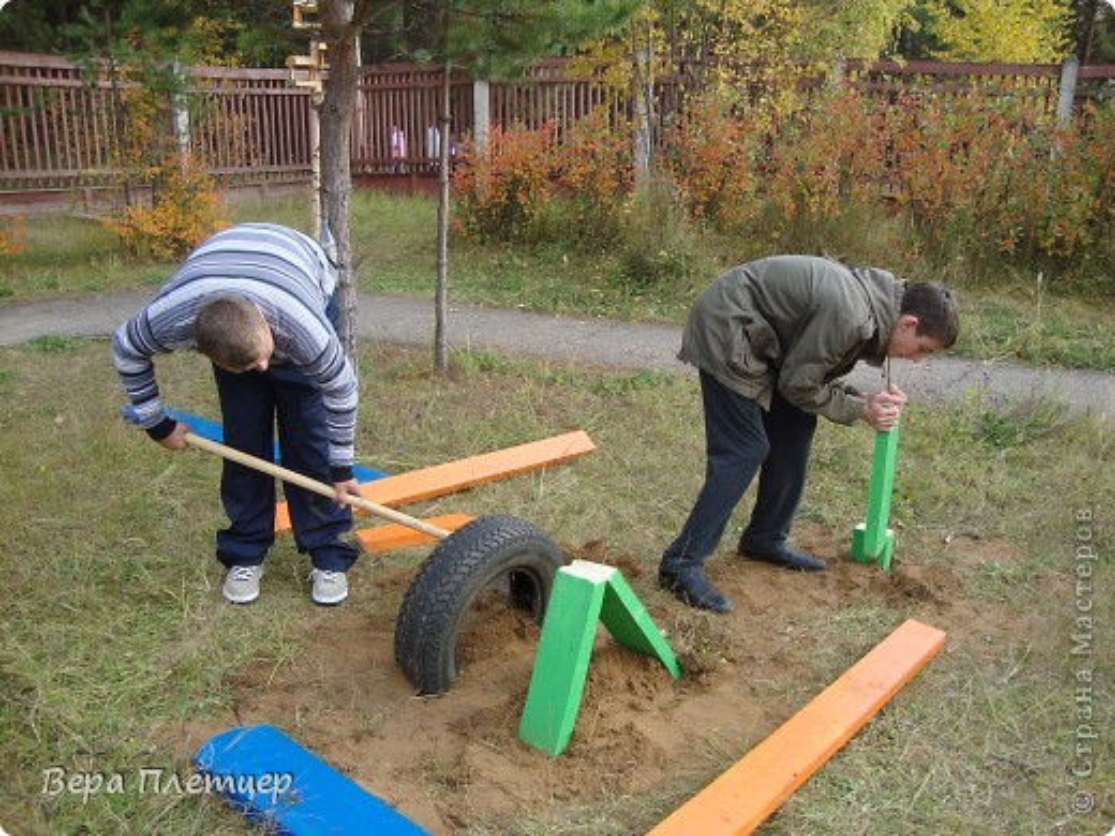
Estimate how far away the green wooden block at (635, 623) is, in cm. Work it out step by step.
Edges: (610, 578), (678, 678)
Actual span ≈ 36.3 cm
Apparent span = sqrt((678 - 610)^2 + (678 - 578)^2) = 121 px
Focal length ≈ 1000 px
Distance from the camera = focal length * actual span / apparent span = 1000 * 36.3 / 121 = 300.0 cm
